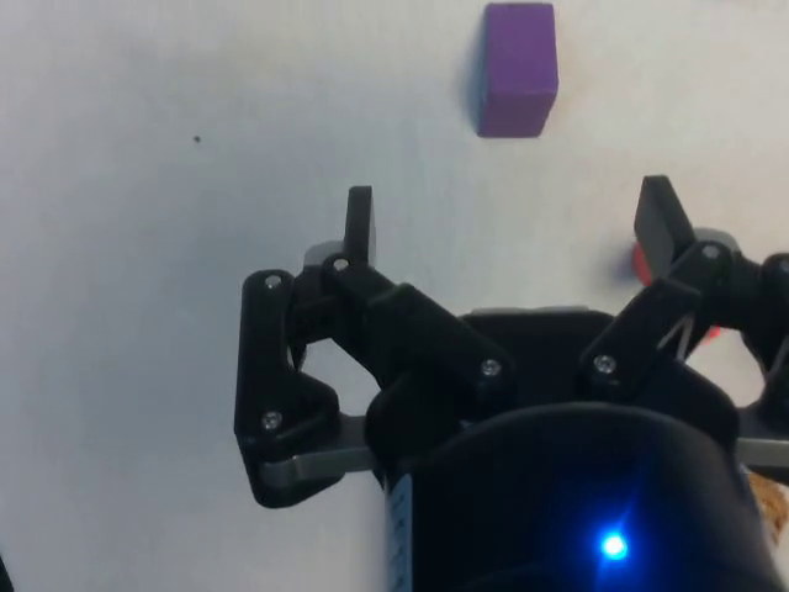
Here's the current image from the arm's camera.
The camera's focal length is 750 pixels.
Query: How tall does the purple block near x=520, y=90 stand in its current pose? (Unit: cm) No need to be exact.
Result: 4 cm
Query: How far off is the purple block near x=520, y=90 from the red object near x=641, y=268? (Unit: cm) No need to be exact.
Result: 12 cm
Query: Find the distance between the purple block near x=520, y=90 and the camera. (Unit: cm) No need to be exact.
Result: 31 cm
